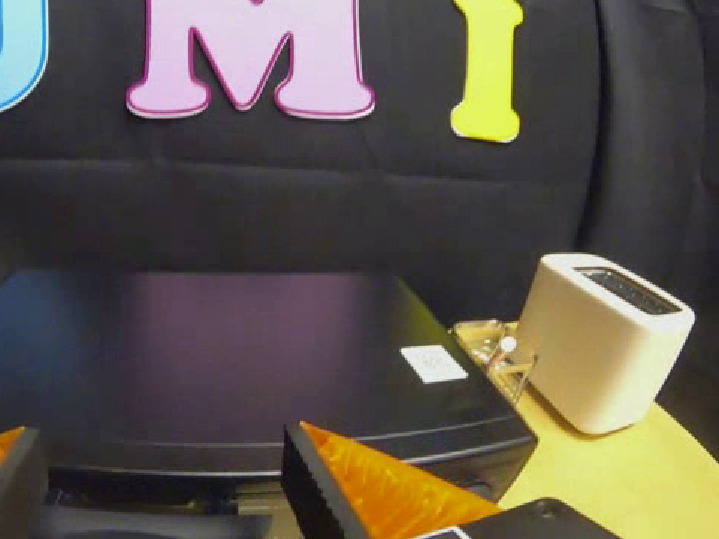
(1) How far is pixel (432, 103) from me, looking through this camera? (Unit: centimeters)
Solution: 71.9 cm
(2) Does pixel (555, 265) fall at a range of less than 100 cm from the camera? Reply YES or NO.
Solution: YES
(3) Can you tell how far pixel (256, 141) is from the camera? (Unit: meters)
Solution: 0.631 m
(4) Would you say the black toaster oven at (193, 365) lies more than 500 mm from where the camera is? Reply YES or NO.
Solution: NO
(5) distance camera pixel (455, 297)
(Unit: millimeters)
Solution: 880 mm
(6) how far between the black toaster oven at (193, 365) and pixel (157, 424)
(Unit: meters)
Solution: 0.050 m
